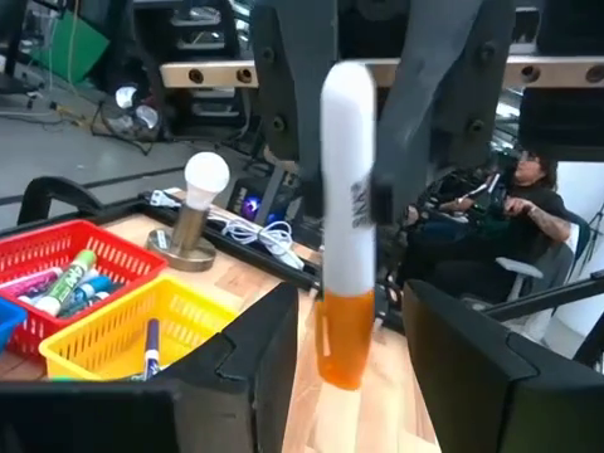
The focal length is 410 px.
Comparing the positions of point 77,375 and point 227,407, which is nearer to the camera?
point 227,407

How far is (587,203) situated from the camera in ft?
13.447

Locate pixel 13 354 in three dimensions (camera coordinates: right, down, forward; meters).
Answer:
(-0.226, 0.100, 0.324)

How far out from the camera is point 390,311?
629mm

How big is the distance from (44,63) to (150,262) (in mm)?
5194

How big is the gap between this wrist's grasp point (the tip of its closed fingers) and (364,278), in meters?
0.014

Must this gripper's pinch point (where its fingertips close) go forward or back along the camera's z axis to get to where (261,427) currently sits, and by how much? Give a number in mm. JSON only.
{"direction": "back", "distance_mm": 44}

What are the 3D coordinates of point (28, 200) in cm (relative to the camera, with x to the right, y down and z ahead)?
(-36.6, -3.4, 55.5)

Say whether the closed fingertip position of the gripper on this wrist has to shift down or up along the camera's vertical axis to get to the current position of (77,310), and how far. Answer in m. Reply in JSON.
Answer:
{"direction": "down", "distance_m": 0.055}

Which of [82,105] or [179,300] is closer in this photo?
[179,300]

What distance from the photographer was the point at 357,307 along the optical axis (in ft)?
0.328

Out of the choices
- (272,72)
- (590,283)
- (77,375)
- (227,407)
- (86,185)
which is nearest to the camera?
(227,407)

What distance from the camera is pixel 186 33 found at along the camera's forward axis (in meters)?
0.162

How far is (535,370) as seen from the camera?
0.059 m

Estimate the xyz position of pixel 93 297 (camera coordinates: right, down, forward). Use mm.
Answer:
(-199, 68, 396)

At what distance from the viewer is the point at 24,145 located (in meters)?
3.091

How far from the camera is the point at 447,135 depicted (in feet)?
0.439

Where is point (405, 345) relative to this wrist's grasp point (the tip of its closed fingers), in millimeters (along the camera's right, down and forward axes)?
(140, 156, 487)

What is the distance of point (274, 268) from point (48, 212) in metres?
0.324

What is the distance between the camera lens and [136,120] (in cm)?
405.1

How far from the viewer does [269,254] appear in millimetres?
673

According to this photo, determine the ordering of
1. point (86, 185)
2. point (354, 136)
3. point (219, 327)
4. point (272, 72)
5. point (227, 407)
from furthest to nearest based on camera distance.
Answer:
point (86, 185) → point (219, 327) → point (272, 72) → point (354, 136) → point (227, 407)

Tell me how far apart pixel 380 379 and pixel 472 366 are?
1.487ft

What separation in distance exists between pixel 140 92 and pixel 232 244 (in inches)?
156.65

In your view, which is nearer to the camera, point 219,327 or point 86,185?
point 219,327

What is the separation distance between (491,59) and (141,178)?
3.581m

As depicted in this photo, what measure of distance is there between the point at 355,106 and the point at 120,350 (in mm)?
352
